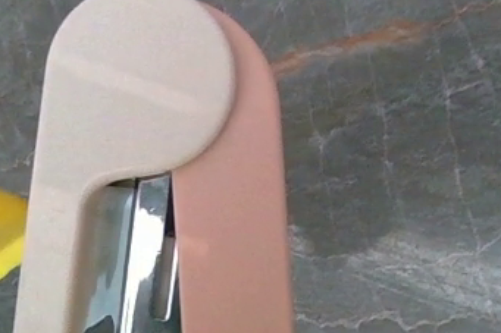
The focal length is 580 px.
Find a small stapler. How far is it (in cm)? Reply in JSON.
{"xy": [156, 273], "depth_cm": 9.5}
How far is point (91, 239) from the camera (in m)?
0.081
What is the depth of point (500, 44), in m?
0.139
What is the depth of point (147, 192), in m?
0.096
